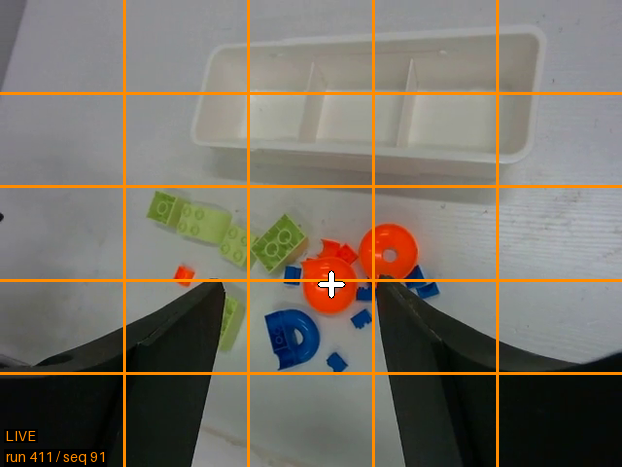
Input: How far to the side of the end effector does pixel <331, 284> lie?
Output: 0.021m to the right
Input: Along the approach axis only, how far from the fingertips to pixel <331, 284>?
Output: 0.094m
